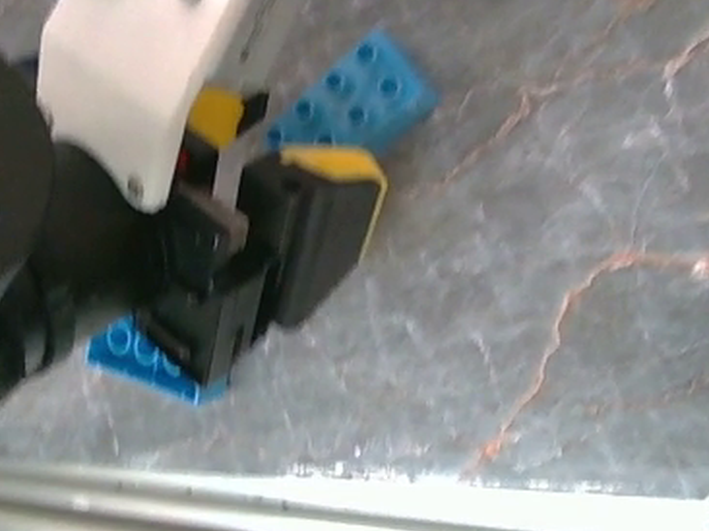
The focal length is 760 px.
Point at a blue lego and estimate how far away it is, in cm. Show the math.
Position in the image: (374, 95)
Endpoints: (320, 80), (384, 150)
Size in pixels = √((384 - 320)² + (150 - 80)²) = 95 px
True size ≈ 3.6 cm
Depth = focal length · true size / size in pixels = 760 · 3.6 / 95 = 28.8 cm
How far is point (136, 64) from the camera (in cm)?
18.5
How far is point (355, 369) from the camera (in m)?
0.298
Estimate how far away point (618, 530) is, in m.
0.251
